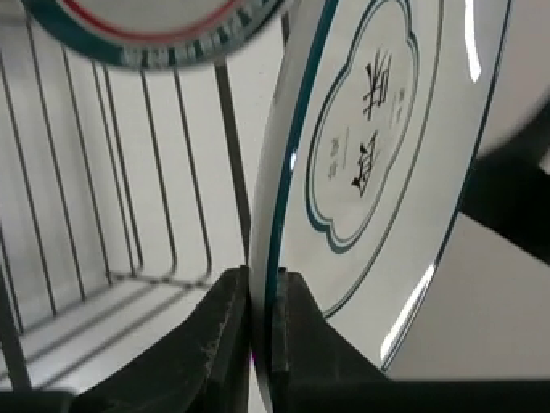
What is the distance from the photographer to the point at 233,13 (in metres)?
0.41

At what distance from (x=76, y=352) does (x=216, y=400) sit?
422 mm

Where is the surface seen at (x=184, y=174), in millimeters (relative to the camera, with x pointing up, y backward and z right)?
(32, -627, -90)

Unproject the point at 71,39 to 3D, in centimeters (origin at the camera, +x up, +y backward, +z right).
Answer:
(11.2, -42.2, -13.6)

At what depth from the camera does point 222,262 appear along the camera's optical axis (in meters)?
0.69

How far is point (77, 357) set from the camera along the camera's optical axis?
46.7 centimetres

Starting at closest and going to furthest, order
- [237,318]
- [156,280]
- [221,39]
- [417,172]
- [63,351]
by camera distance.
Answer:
[237,318] < [417,172] < [221,39] < [63,351] < [156,280]

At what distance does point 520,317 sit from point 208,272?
1.762 feet

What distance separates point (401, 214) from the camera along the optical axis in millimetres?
233

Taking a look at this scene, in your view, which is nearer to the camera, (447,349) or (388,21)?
(388,21)

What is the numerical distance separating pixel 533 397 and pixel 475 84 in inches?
8.80

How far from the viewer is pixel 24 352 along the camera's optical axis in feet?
1.37

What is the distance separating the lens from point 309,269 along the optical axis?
0.607 ft

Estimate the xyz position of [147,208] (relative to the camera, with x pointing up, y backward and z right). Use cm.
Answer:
(-0.1, -56.2, -11.3)

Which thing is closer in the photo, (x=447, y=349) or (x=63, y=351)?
(x=63, y=351)

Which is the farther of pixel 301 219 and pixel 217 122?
pixel 217 122

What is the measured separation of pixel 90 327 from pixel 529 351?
70.7 centimetres

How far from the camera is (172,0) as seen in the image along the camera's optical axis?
409 mm

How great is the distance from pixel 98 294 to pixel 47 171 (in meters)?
0.11

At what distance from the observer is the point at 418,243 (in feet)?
0.84

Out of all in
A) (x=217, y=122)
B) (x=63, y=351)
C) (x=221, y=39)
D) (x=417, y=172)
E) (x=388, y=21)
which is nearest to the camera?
(x=388, y=21)

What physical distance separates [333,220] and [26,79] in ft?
1.06

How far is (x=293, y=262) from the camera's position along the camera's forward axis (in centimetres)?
17.4
